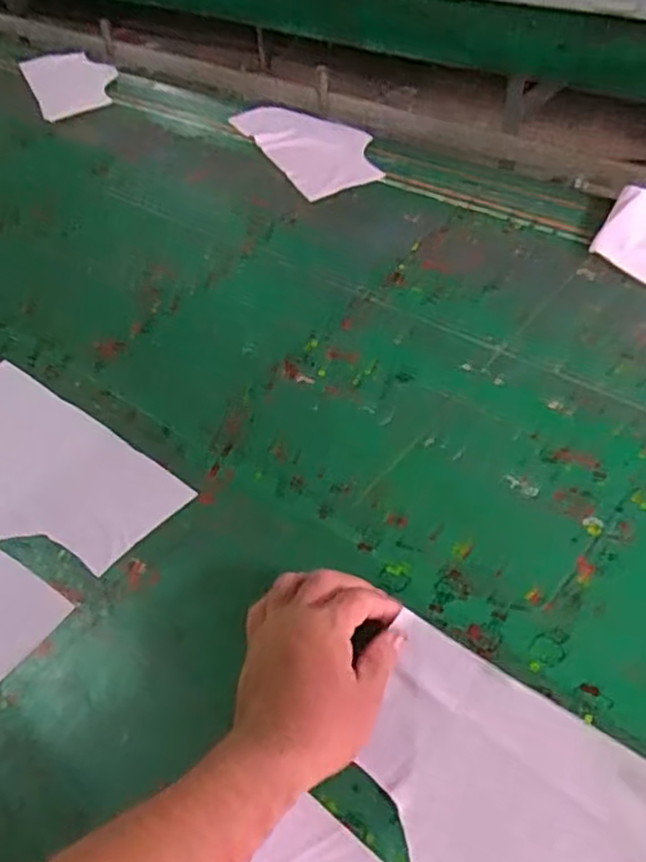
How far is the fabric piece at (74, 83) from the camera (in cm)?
133.3
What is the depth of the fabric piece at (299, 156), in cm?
107.1
